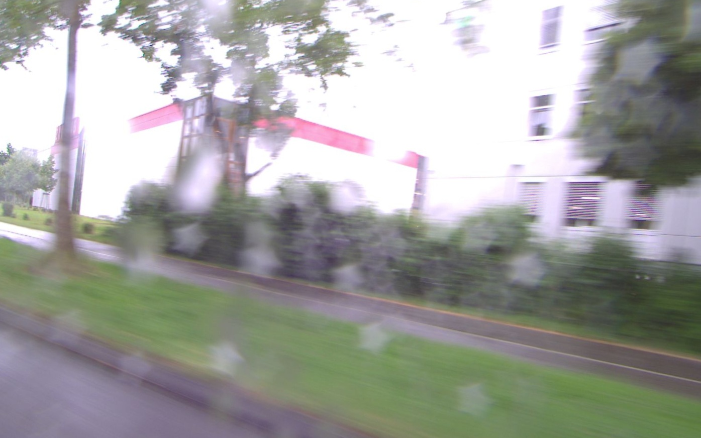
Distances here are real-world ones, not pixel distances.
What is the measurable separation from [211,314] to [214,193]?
10.5m

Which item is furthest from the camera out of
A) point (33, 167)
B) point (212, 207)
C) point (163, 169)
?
point (33, 167)

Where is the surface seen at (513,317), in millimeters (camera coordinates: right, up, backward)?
(3666, -2145, -11395)

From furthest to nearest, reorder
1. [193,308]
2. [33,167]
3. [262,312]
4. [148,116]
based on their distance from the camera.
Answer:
[33,167], [148,116], [262,312], [193,308]

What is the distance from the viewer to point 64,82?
863 centimetres

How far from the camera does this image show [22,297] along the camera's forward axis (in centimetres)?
663

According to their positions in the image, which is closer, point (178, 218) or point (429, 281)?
point (429, 281)

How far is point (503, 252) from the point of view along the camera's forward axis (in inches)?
494

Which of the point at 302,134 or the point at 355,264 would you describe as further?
the point at 302,134

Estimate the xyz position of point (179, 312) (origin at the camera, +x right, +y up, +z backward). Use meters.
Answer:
(-2.45, -1.29, -6.90)

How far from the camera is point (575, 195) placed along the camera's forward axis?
2234cm

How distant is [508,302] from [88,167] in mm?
52416

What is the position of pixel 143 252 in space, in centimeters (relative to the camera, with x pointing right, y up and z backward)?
(-730, -113, -1699)

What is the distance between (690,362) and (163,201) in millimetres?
15872

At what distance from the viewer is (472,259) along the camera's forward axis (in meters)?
12.5

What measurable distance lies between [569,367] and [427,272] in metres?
5.79

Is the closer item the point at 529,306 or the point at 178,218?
the point at 529,306

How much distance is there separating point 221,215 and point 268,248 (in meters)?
2.33

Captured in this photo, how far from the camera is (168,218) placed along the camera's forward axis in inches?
677

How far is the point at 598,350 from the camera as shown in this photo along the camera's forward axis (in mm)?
9108

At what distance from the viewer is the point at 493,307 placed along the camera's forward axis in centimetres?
1254

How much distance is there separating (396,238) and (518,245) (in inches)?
116

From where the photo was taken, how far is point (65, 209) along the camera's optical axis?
28.7ft
